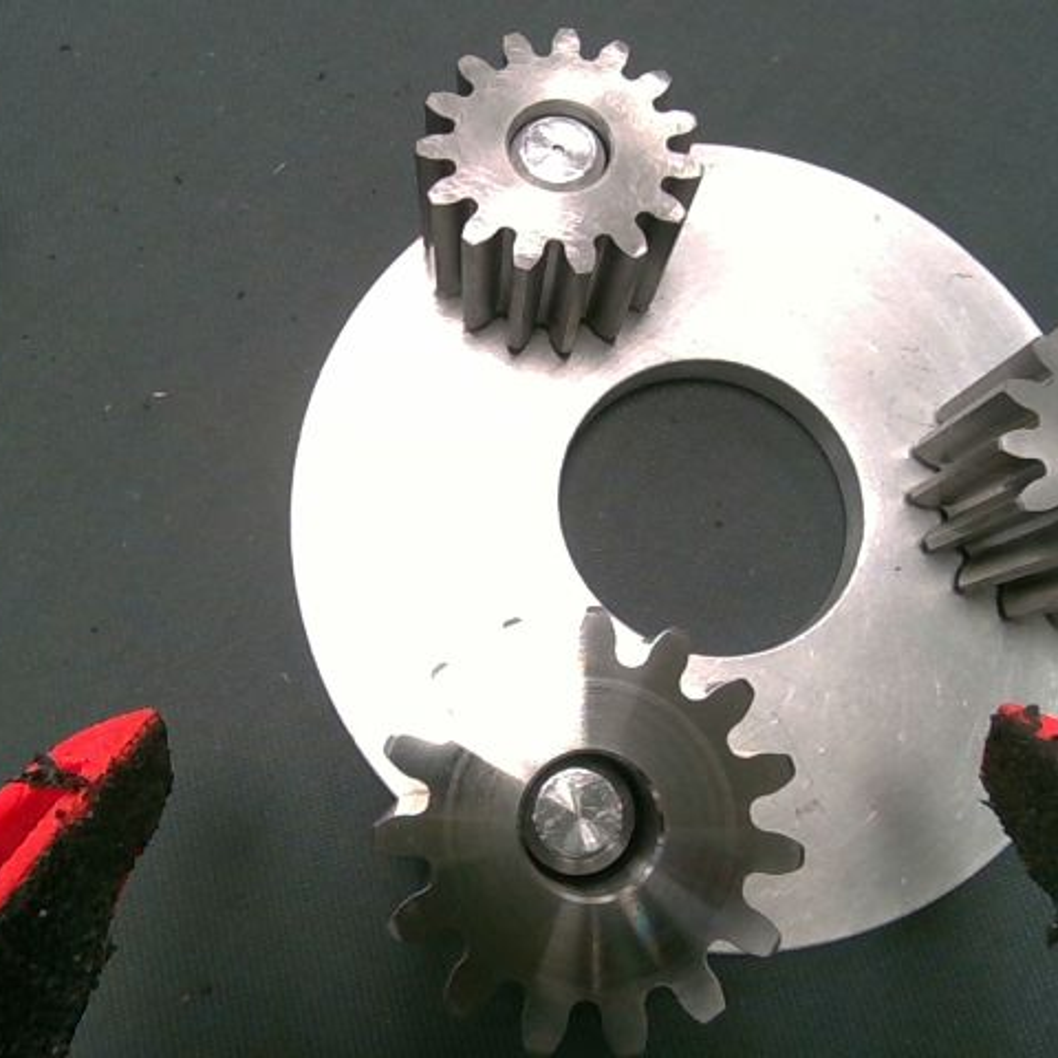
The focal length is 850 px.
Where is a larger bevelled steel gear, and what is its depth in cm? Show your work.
Pixel: (591, 843)
Endpoints: (406, 938), (770, 753)
Span in the image = √((770 − 406)² + (938 − 753)²) = 408 px
Actual span ≈ 4.7 cm
Depth = focal length × actual span / span in the image = 850 × 4.7 / 408 = 9.8 cm
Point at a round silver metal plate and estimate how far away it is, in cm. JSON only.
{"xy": [816, 296], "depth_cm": 14.7}
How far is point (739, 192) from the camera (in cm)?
15.2
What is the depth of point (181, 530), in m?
0.141
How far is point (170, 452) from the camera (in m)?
0.144
